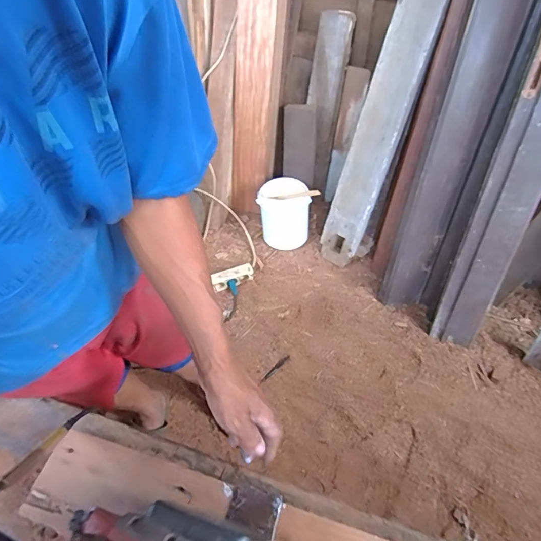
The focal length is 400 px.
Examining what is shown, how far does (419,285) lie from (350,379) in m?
0.39

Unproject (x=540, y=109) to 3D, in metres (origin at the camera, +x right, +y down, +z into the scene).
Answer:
(0.613, -0.366, 0.856)

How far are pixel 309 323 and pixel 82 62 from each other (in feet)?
3.71

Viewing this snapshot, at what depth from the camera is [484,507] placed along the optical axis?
104.9 cm

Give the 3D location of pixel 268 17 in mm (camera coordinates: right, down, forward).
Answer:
(-6, -772, 1171)

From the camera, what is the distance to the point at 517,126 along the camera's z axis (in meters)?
0.90

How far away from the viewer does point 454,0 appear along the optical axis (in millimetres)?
935

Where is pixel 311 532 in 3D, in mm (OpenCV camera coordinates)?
(48, 299, 470)

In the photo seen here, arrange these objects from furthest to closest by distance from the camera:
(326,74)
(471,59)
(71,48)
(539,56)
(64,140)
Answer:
(326,74)
(471,59)
(539,56)
(64,140)
(71,48)

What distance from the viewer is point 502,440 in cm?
112.9

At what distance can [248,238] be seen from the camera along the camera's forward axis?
59.30 inches

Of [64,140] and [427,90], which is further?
[427,90]

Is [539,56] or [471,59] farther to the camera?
[471,59]

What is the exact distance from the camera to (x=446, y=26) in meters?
0.98

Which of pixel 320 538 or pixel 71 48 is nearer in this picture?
pixel 71 48

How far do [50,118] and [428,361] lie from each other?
48.39 inches

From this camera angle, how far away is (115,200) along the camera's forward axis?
14.19 inches

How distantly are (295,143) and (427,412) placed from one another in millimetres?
999

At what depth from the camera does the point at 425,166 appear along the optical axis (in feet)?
3.52

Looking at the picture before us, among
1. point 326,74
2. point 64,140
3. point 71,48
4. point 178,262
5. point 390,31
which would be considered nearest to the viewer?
point 71,48

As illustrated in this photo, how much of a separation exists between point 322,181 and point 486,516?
47.37 inches

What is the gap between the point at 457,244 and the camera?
1193 millimetres

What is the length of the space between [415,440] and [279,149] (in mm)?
1076
